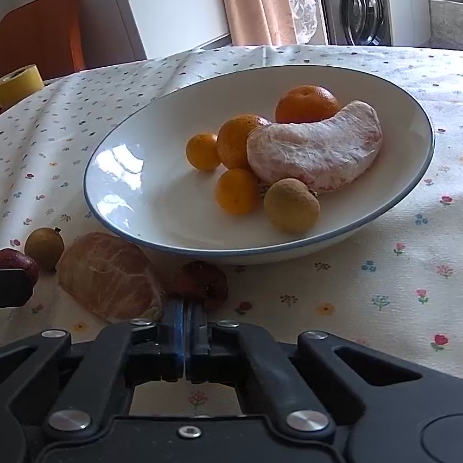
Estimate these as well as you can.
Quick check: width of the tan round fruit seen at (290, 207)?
Best guess: 2.5 cm.
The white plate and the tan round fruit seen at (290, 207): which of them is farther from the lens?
My answer is the white plate.
